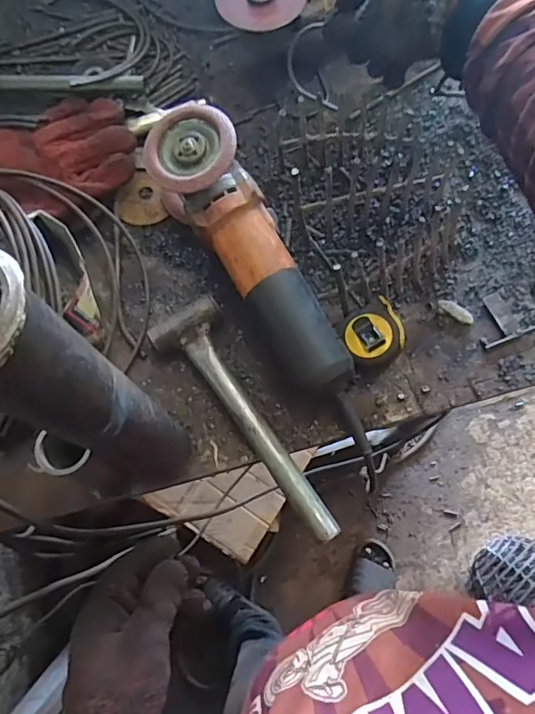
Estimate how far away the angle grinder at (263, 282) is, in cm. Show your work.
Edges: (183, 103), (364, 455)
Real size ~ 35.1 cm
Apparent size = sqrt((364 - 183)**2 + (455 - 103)**2) = 396 px
Focal length ~ 500 px
Distance = focal length * real size / apparent size = 500 * 35.1 / 396 = 44.3 cm
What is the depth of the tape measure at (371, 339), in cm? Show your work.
Edges: (348, 351), (399, 315)
Real size ~ 5.7 cm
Apparent size = sqrt((399 - 348)**2 + (351 - 315)**2) = 62 px
Distance = focal length * real size / apparent size = 500 * 5.7 / 62 = 46.0 cm
